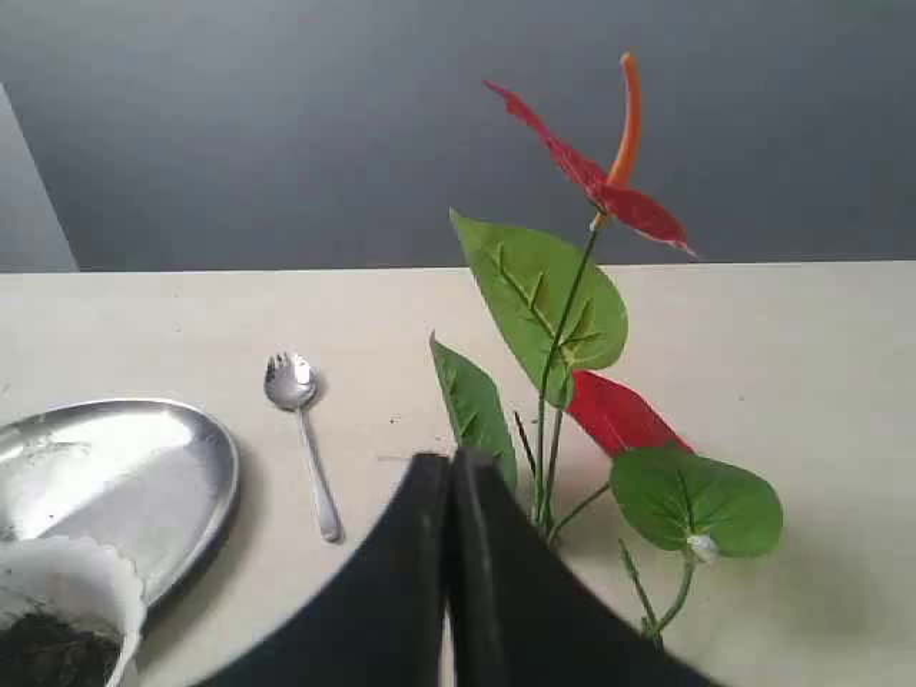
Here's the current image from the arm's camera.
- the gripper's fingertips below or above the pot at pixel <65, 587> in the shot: above
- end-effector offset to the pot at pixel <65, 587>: 0.156 m to the left, 0.132 m down, 0.131 m forward
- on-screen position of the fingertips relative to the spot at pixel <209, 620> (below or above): above
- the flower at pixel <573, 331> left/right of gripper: right
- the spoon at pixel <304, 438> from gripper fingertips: 0.379 m
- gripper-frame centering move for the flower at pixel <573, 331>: 0.057 m to the right, 0.050 m down
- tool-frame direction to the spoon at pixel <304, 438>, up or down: down
